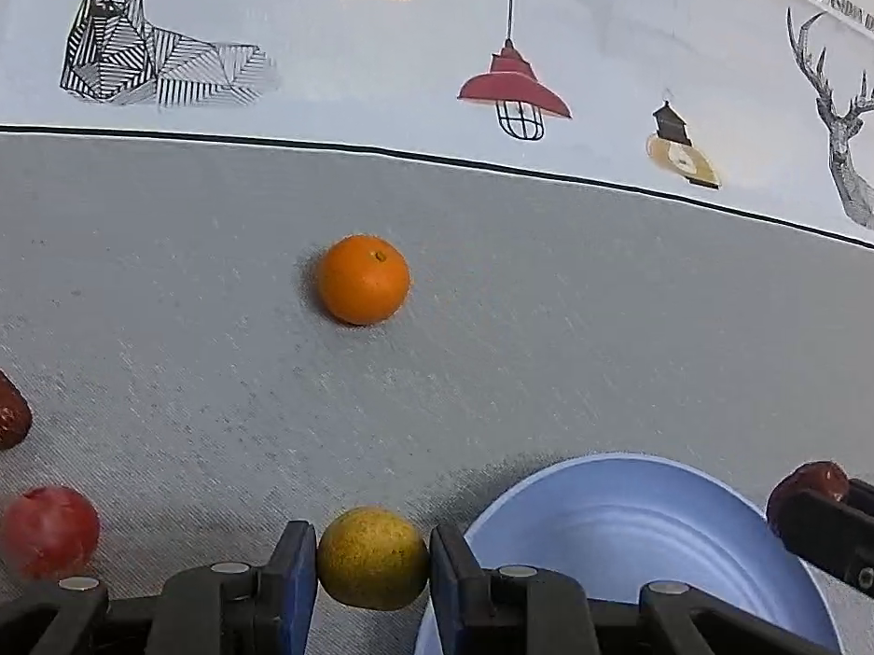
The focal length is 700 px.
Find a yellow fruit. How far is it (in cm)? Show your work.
Pixel: (374, 557)
Endpoints: (373, 507), (373, 609)
Size in pixels = 609 - 507 = 102 px
True size ≈ 2.2 cm
Depth = focal length × true size / size in pixels = 700 × 2.2 / 102 = 15.1 cm
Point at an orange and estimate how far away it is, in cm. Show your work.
Pixel: (363, 280)
Endpoints: (330, 312), (394, 247)
Size in pixels = √((394 - 330)² + (312 - 247)²) = 91 px
True size ≈ 3.9 cm
Depth = focal length × true size / size in pixels = 700 × 3.9 / 91 = 30.0 cm
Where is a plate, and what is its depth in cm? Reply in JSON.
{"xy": [617, 523], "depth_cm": 26.5}
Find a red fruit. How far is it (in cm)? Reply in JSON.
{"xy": [52, 528], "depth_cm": 19.0}
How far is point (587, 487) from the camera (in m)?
0.259
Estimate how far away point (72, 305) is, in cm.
26.3
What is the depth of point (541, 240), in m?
0.364
